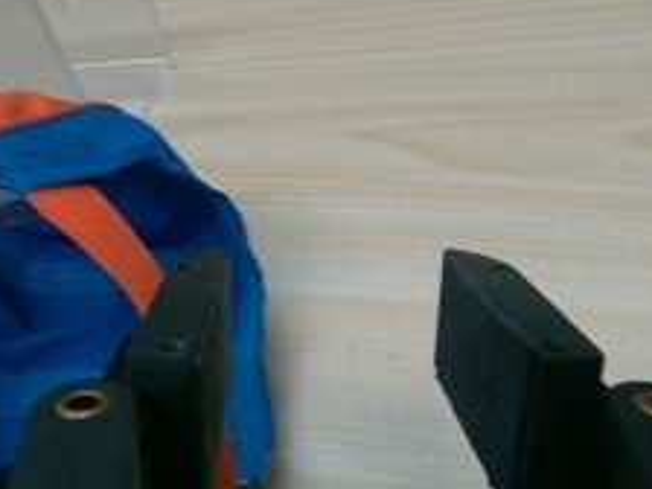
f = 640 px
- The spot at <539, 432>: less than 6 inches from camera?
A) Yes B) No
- A)
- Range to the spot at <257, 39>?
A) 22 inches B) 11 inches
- B)
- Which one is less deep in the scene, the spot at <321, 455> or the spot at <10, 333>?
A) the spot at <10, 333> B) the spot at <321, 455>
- B)
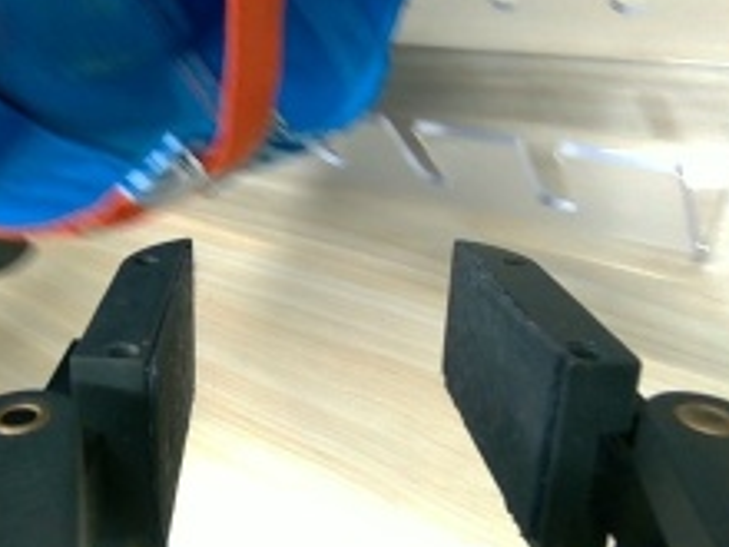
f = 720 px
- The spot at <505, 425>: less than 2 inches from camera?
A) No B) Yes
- A)
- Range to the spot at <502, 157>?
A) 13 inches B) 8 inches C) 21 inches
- B)
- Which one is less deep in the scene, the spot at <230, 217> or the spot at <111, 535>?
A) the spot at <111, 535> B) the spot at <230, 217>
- A)
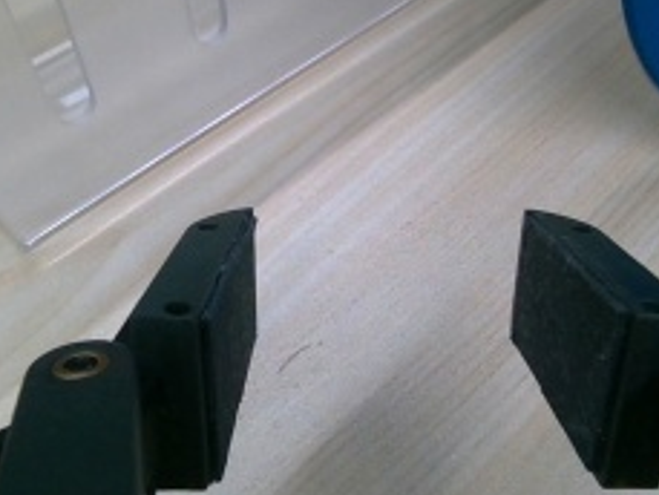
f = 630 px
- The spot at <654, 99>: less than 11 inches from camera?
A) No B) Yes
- B)
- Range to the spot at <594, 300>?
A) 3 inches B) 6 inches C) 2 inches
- A)
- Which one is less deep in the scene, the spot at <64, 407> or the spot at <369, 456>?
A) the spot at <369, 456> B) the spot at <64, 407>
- B)
